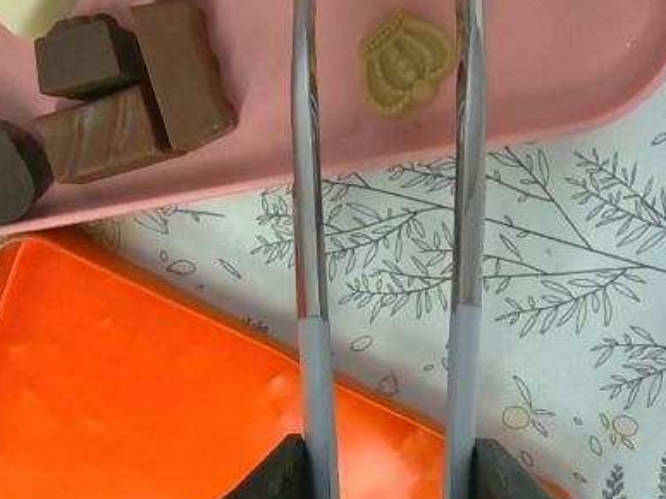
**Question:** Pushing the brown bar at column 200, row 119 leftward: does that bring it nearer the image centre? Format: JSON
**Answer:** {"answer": "no"}

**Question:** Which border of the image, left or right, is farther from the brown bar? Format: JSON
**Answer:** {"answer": "right"}

